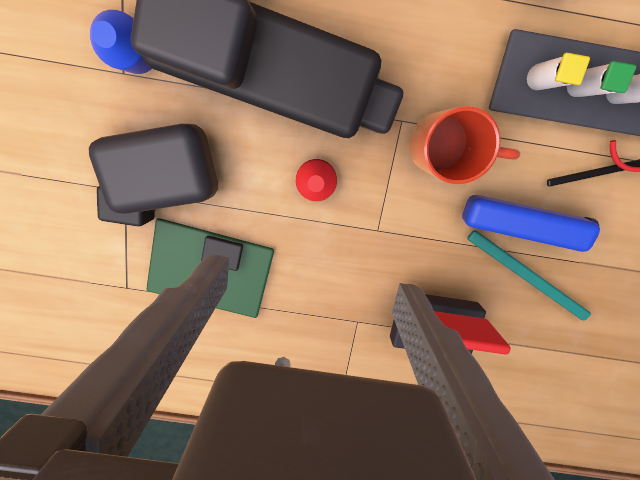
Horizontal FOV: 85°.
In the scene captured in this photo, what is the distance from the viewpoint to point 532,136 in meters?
0.423

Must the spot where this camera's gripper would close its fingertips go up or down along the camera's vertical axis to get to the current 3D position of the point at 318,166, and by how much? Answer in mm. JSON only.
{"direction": "up", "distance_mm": 110}

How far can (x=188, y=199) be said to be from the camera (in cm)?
40.0

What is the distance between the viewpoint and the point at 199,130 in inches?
15.54

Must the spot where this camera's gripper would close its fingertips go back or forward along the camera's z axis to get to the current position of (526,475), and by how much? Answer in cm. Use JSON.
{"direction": "back", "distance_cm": 9.3}

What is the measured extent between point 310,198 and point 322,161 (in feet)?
0.155

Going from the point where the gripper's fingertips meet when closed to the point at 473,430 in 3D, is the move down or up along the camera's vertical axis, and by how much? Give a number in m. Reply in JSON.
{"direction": "down", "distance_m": 0.025}

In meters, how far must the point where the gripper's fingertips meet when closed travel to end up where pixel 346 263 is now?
0.313

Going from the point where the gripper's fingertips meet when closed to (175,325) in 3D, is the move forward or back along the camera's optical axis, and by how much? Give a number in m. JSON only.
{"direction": "back", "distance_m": 0.061}

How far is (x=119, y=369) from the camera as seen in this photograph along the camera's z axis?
8.5 centimetres

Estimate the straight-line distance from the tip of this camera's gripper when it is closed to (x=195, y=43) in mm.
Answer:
238

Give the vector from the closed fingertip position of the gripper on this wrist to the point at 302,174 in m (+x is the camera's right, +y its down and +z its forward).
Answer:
(-0.018, -0.101, 0.251)

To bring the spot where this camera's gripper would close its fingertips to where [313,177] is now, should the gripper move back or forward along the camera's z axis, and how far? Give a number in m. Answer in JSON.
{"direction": "forward", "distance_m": 0.240}

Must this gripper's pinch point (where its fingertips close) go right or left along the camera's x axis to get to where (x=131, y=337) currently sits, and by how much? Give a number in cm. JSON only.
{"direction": "left", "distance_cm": 4.9}

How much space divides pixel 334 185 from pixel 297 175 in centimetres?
4.7

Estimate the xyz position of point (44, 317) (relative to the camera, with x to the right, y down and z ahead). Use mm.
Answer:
(-403, 113, 508)

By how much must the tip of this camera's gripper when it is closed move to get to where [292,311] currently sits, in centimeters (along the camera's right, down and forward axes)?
(-3.6, 8.1, 33.4)

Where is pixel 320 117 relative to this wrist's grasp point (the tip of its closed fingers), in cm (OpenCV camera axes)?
(0.4, -14.2, 17.2)

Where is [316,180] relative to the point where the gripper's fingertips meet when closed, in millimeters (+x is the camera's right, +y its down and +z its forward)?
(-1, -92, 241)
